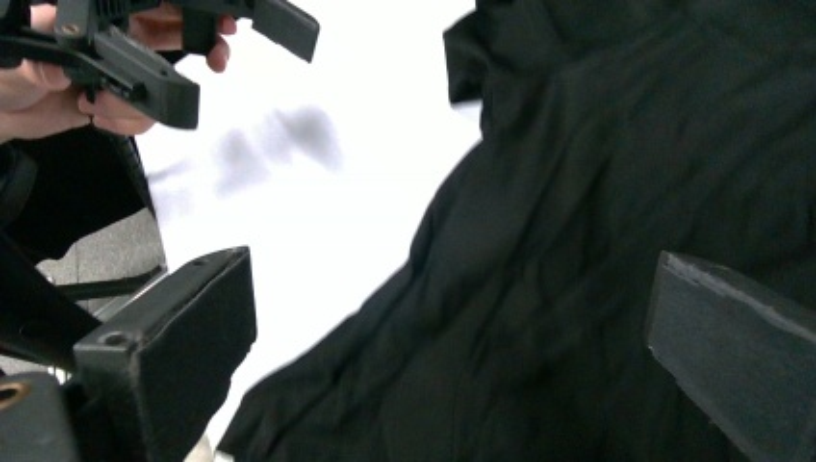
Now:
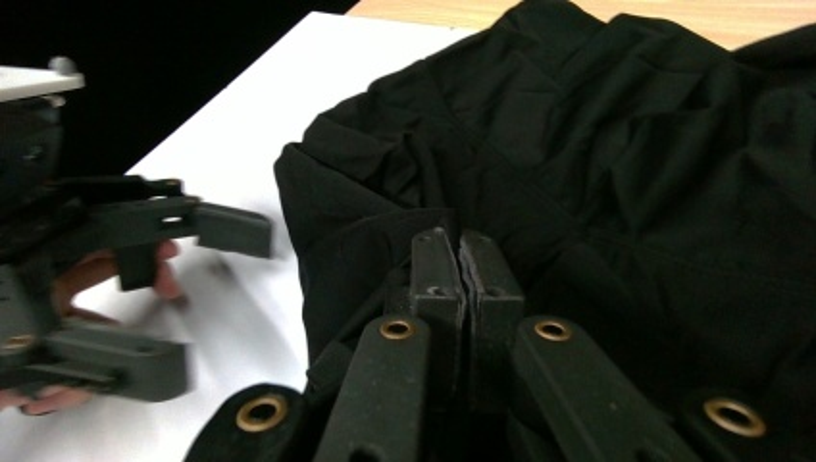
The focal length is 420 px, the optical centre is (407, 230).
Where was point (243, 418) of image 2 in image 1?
on the gripper
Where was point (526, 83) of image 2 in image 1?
out of view
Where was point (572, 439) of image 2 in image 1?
on the gripper
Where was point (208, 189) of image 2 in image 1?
out of view
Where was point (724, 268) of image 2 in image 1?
out of view
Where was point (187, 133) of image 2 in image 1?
out of view
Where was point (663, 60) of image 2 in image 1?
out of view
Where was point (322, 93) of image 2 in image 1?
out of view
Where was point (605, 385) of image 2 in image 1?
on the gripper
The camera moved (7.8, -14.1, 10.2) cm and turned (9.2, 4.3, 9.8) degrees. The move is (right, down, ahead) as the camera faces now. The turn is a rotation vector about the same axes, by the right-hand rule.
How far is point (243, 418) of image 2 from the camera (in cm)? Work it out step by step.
Same point in image 1: it moves with the camera, so can't triangulate
Depth by eye ≈ 5.4 cm
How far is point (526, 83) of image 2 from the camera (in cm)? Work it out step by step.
Same point in image 1: out of view, so can't triangulate
Depth by eye ≈ 22.1 cm
